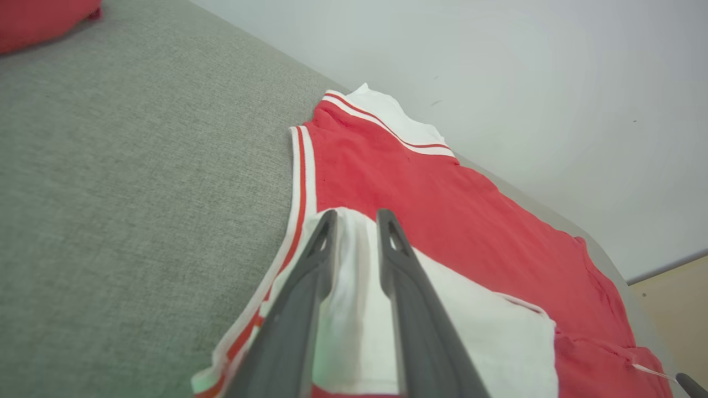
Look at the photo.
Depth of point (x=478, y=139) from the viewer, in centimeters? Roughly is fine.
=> 53 centimeters
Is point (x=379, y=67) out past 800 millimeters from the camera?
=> no
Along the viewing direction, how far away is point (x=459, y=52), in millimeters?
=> 417 millimeters
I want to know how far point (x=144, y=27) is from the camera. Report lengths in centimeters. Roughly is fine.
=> 17 centimeters
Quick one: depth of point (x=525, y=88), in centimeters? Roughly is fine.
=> 46 centimeters
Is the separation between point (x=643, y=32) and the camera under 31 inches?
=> yes
